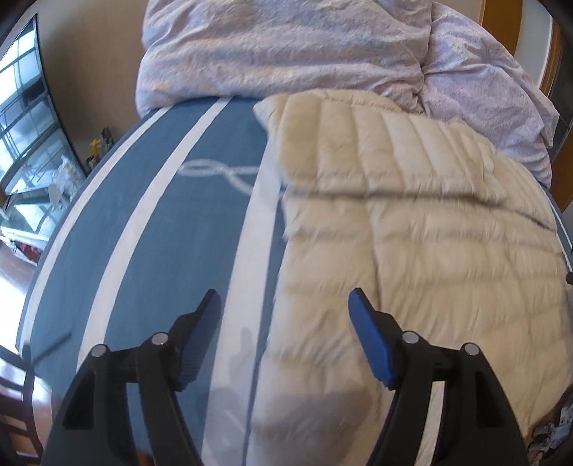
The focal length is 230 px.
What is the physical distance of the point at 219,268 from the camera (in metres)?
0.183

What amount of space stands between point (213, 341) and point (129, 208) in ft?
0.601

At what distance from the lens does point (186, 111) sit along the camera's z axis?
0.373m

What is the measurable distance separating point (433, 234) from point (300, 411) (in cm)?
17.9

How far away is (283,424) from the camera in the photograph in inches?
3.90

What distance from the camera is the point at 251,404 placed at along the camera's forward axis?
122 millimetres

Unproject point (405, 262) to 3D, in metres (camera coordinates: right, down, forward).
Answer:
(0.092, 0.022, 0.161)

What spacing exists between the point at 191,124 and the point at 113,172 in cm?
15.1

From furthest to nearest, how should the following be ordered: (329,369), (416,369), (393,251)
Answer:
(393,251), (329,369), (416,369)

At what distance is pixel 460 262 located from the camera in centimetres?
16.0

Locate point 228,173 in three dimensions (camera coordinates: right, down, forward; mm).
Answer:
(-67, -69, 254)

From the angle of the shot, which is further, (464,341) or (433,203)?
(433,203)

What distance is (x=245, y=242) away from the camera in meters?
0.200

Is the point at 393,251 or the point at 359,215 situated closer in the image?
the point at 393,251

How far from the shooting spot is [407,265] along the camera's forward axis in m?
0.160

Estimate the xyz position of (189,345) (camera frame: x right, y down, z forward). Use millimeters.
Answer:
(-36, 41, 72)

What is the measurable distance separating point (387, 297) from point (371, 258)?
0.107 feet

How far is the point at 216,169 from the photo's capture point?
0.847 ft

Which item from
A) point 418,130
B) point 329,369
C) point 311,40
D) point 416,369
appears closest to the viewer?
point 416,369

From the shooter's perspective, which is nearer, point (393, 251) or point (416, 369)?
point (416, 369)

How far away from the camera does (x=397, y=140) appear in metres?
0.240

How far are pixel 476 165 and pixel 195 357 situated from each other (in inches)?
14.34

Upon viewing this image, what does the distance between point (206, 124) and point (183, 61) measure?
0.580 ft
